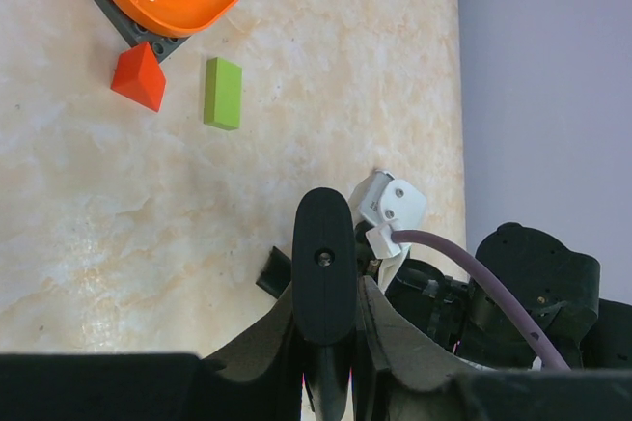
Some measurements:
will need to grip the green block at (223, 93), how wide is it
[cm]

2.9

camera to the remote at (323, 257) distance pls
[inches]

3.9

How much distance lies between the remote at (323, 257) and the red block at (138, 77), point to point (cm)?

21.7

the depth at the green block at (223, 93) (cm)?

32.2

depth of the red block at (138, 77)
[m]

0.253

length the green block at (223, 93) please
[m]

0.054

